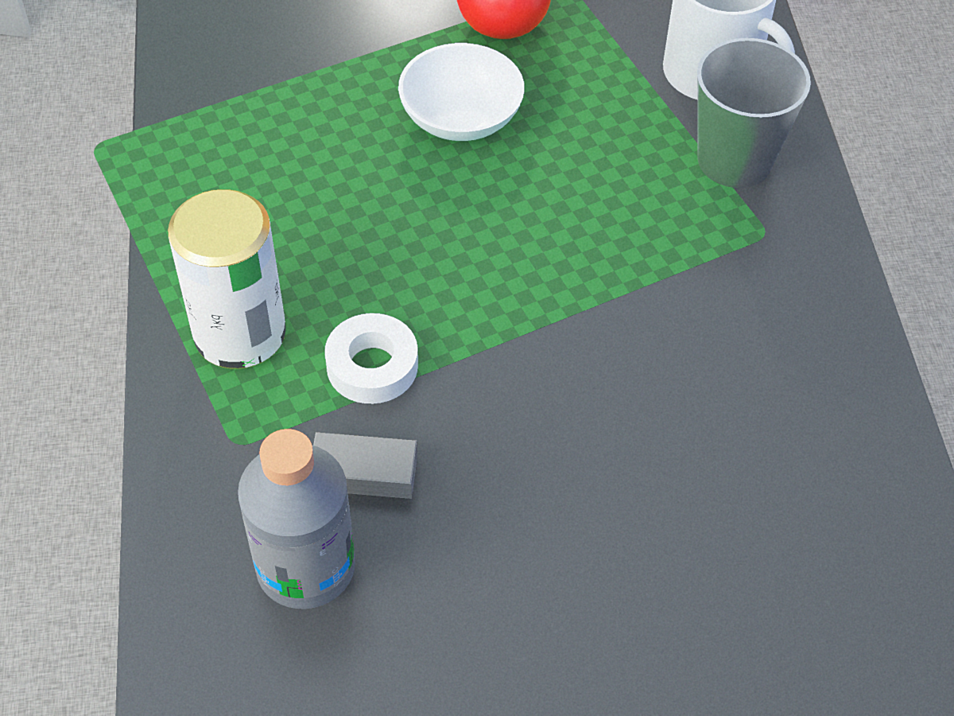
Q: Work out how much farther the cup at (x=751, y=90) lies from the camera than the bottle at (x=297, y=521) does. Round it. Use a full sentence.
A: The cup at (x=751, y=90) is more remote from the camera than the bottle at (x=297, y=521) by 11 in.
Q: I'd like to know how much farther the bowl at (x=461, y=91) is than the can at (x=228, y=278) from where the camera is. Round it. Use a full sentence.
A: Relative to the can at (x=228, y=278), the bowl at (x=461, y=91) is further back by 10 in.
Q: In this picture, how far from the camera is the spot at (x=244, y=297)? Round it. Use a full sentence.
A: Measured from the camera, the spot at (x=244, y=297) is 38 in away.
Q: In the actual world, the can at (x=228, y=278) is how far from the bottle at (x=297, y=521)? Round it. Use a full sentence.
A: The can at (x=228, y=278) and the bottle at (x=297, y=521) are 7 in apart.
Q: what is distance of the spot at (x=815, y=59) to the camera
Round it. Tell me briefly.
A: The spot at (x=815, y=59) is at a depth of 94 in.
Q: What's the camera depth reading for the spot at (x=814, y=56)? Round it. Use a full sentence.
A: The distance from the camera to the spot at (x=814, y=56) is 94 in.
